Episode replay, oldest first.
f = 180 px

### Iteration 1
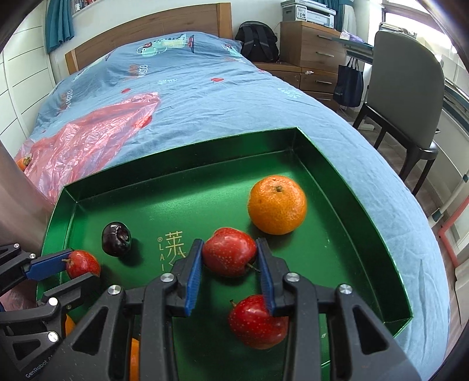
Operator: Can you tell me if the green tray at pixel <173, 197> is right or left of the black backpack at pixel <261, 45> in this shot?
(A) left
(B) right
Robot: A
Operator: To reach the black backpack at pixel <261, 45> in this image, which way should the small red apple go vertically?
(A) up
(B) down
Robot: A
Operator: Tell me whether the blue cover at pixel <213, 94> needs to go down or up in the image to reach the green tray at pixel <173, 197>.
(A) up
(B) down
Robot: B

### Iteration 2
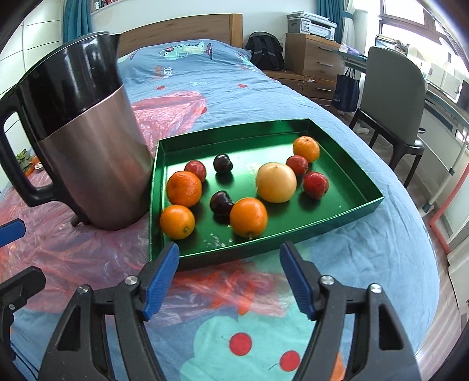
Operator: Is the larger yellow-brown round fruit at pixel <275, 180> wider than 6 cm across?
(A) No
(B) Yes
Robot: A
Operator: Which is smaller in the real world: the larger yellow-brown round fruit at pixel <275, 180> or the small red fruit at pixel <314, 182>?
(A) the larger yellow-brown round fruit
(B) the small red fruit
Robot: B
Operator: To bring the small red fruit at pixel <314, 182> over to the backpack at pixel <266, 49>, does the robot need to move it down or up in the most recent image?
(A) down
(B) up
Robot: B
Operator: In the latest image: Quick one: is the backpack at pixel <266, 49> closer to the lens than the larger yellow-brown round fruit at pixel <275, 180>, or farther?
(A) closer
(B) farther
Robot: B
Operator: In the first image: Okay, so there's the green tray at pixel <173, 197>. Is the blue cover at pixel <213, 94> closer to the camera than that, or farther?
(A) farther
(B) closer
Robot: A
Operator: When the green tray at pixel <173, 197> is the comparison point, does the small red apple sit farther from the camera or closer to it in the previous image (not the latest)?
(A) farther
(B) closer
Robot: B
